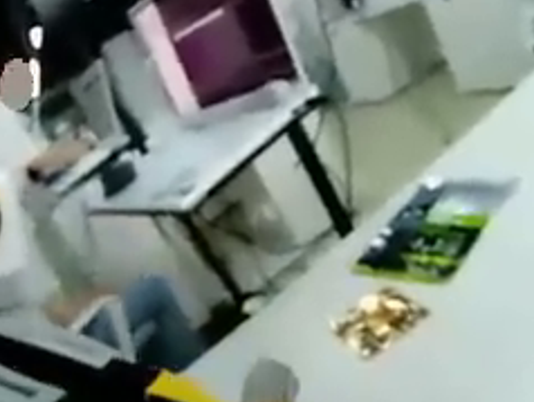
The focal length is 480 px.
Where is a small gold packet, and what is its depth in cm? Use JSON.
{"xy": [382, 315], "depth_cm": 37.5}
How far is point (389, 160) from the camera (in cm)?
273.5
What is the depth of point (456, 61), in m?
2.87
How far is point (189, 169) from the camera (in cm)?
58.8
